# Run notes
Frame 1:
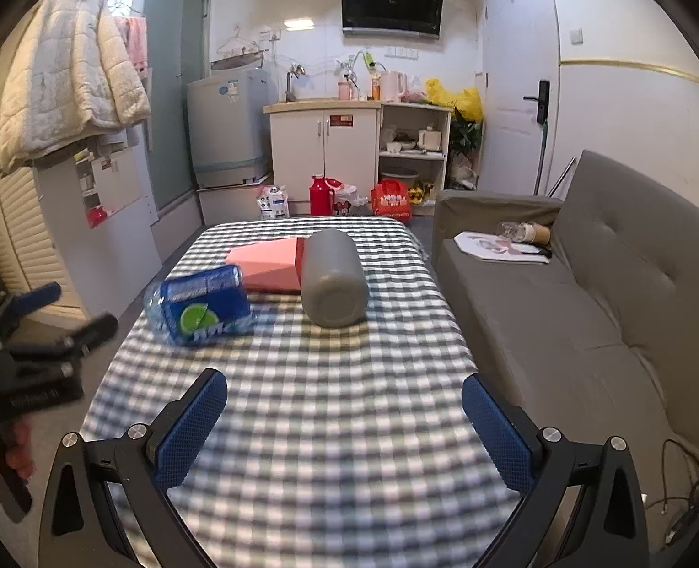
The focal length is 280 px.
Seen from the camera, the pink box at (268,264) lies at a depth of 316 mm.
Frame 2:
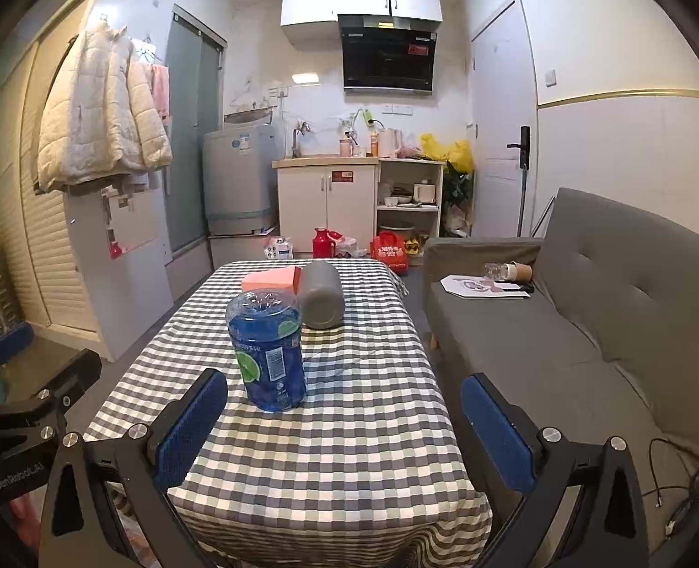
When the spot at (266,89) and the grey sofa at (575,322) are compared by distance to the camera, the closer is the grey sofa at (575,322).
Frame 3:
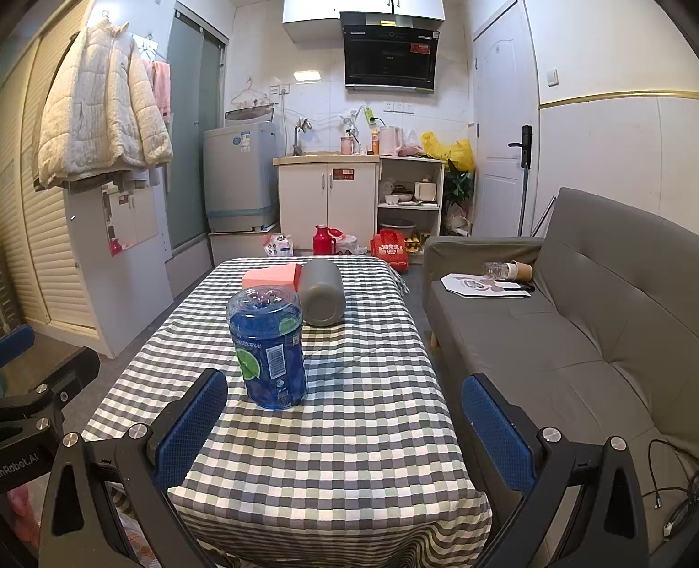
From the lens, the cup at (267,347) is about 226 mm away.
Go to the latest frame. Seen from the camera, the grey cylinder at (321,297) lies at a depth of 380 mm.
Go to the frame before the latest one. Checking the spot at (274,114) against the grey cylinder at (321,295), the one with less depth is the grey cylinder at (321,295).
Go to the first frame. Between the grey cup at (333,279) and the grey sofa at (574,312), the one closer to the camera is the grey cup.
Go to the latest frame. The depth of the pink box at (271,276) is 436 mm.
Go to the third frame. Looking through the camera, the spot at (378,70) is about 1771 mm away.
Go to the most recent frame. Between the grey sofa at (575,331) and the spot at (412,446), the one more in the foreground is the spot at (412,446).
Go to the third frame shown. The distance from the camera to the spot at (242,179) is 1811 mm.
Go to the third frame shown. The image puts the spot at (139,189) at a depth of 1136 mm.
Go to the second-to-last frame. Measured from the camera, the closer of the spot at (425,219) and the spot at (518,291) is the spot at (518,291).
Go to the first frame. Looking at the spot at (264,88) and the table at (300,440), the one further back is the spot at (264,88).
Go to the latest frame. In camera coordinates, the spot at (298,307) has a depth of 247 mm.
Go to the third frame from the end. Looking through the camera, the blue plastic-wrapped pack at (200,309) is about 245 mm away.
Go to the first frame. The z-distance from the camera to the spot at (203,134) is 1521 mm.
